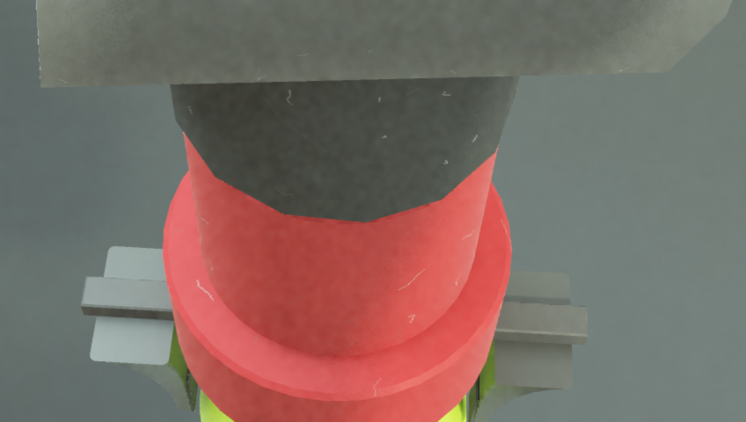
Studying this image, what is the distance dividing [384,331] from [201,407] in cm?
12.8

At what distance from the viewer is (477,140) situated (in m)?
0.23

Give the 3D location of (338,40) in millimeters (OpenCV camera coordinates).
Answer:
(-5, -23, 178)

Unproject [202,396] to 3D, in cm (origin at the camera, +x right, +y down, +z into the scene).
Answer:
(-5.1, 5.6, 39.3)

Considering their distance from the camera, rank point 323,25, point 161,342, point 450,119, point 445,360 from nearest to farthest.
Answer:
point 323,25 → point 450,119 → point 445,360 → point 161,342

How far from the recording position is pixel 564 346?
1.123 ft

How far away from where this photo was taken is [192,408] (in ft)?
1.28

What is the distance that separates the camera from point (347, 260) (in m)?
0.25

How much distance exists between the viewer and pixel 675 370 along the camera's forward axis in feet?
2.22

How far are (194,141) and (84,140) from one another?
2.030ft

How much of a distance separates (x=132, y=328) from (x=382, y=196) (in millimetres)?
129

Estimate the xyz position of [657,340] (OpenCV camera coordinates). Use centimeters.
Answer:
(14.7, 6.7, 67.6)

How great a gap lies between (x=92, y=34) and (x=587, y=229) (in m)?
0.52

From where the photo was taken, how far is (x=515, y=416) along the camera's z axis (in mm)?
749

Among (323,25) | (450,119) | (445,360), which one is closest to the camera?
(323,25)

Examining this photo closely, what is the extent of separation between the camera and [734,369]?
0.66m

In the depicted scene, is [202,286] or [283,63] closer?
[283,63]

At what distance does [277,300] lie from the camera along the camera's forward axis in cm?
27.3

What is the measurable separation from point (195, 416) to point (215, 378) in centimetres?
61.4

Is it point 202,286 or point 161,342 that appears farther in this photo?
point 161,342

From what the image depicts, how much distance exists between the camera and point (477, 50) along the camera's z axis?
0.19 m

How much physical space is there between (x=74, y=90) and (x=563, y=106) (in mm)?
336

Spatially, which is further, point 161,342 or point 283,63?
point 161,342
